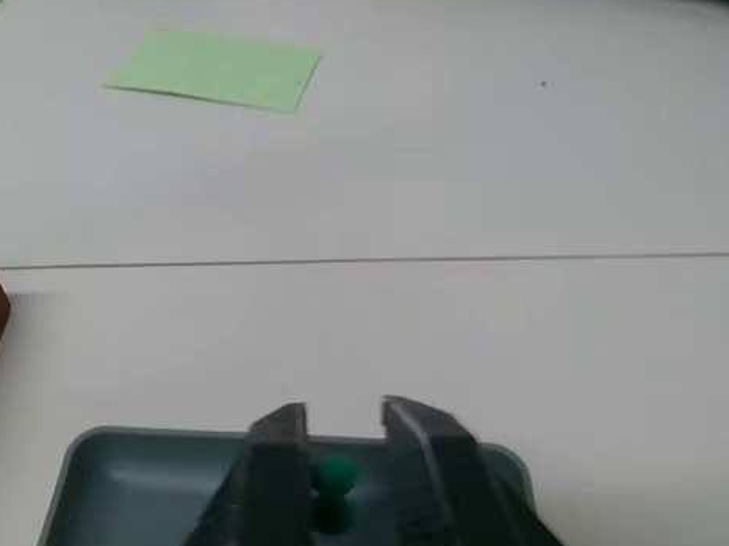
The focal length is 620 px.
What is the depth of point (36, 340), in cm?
16.0
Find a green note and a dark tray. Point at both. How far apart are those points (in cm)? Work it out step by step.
Green note: pixel (185, 63), depth ≈ 25.5 cm
Dark tray: pixel (132, 493), depth ≈ 12.5 cm
Gap in the image plane ≈ 15.0 cm
Depth gap = 25.5 - 12.5 = 13.0 cm
Total distance = sqrt(gap in the image plane^2 + depth gap^2) = sqrt(15.0^2 + 13.0^2) = 19.8 cm
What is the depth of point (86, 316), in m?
0.166
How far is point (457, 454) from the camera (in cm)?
7.5
